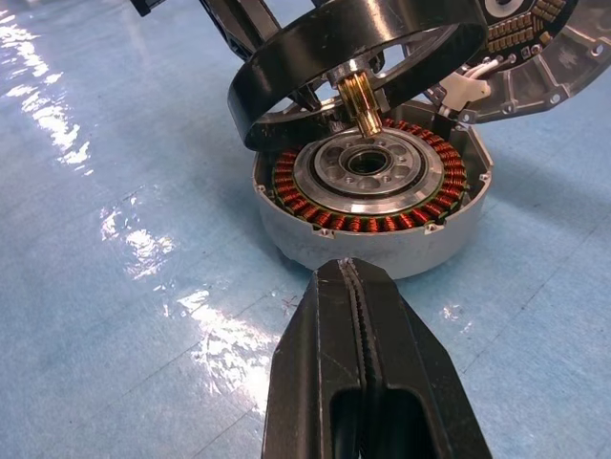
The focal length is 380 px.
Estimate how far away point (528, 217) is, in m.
0.166
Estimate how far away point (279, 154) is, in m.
0.170
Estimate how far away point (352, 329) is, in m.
0.071
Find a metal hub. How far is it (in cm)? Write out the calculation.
Location: (383, 174)
Edges: (294, 171), (442, 171)
Span in the image = 442 - 294 = 148 px
Real span: about 6.0 cm
Distance from the camera = focal length * real span / span in the image = 380 * 6.0 / 148 = 15.4 cm
